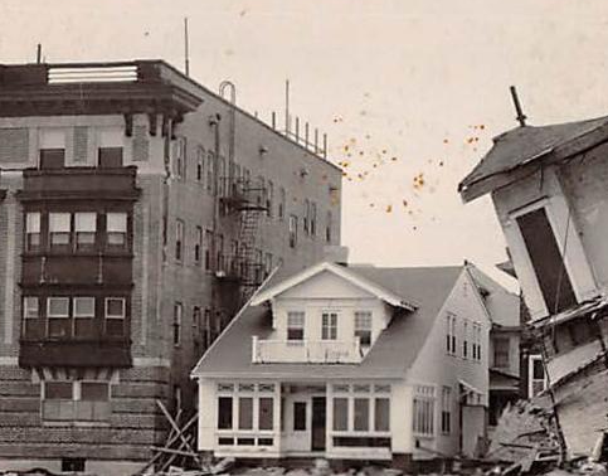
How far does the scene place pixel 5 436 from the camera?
11.6m

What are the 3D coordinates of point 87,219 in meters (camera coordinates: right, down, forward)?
(-1.64, -0.13, 11.46)

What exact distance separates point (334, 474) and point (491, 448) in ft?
6.99

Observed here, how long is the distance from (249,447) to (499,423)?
3.10 metres

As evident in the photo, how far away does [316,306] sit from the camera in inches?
489

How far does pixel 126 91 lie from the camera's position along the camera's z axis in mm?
11534

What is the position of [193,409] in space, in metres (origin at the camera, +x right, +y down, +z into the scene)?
(-0.86, 1.33, 11.61)

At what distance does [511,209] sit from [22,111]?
17.3 feet

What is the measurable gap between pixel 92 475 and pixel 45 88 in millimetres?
2983

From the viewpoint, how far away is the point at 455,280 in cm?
1311

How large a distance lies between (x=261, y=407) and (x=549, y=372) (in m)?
4.61

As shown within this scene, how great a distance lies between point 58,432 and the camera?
11661 millimetres

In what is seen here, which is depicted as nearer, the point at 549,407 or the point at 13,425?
the point at 13,425

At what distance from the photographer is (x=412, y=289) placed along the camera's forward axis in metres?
12.8

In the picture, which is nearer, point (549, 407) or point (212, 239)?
point (212, 239)

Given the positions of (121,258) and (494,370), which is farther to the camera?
(494,370)

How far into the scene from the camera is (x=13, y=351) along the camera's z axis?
456 inches

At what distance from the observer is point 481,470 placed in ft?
44.1

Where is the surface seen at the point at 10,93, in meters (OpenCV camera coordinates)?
(-2.23, -1.09, 11.57)

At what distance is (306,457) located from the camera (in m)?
12.2

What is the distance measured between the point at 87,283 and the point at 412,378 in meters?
2.90
